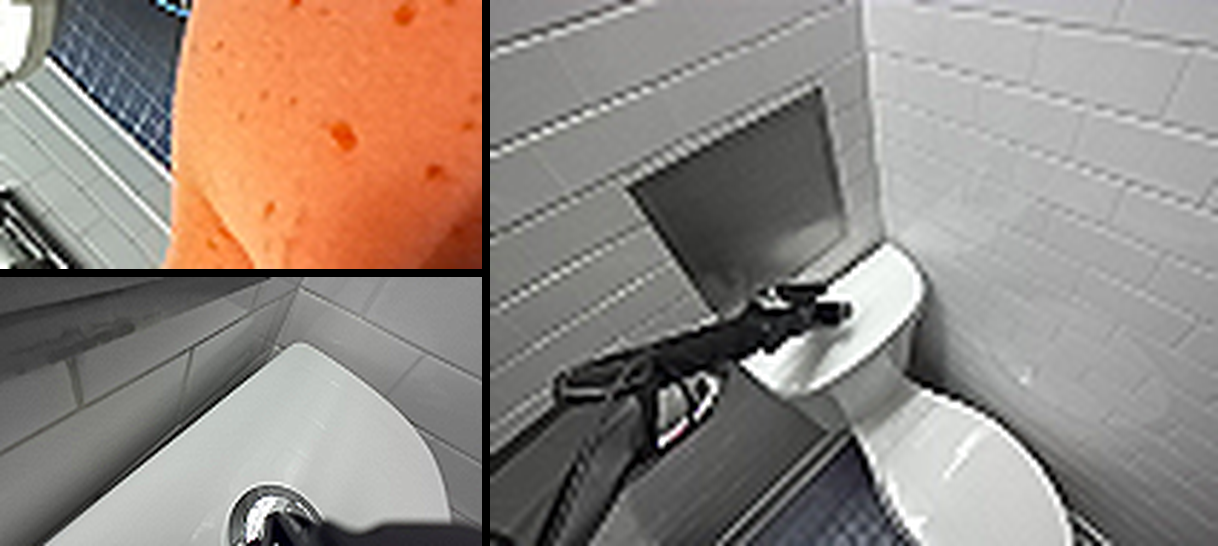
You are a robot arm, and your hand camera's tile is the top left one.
> How far is the floor at (116, 54) from where the picture was taken? [mm] Digits only.
967
> depth of the point at (158, 111)
[mm] Digits only.
985
> Can you tell how far the point at (127, 116) is from the camera? [mm] Digits only.
1052
> Guess how far the point at (44, 136) is from the lens. [mm] Digits only.
1014
> What's the depth of the point at (18, 235) in this frame? [mm] Digits only.
882
> The point at (152, 235) is how far from the camera? [mm] Digits only.
983
> Checking: how far is the point at (85, 100) from my camera right now? [mm] Digits only.
1106
